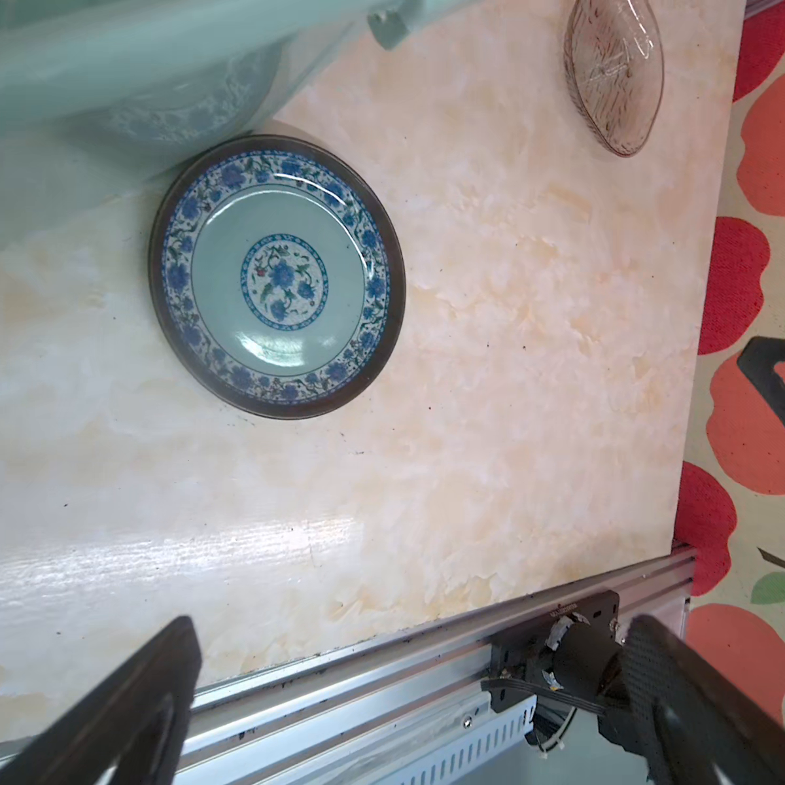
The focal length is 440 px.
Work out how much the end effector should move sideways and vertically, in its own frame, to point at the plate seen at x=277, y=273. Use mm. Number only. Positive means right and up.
(-79, 25)
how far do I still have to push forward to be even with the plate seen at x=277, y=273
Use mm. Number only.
204
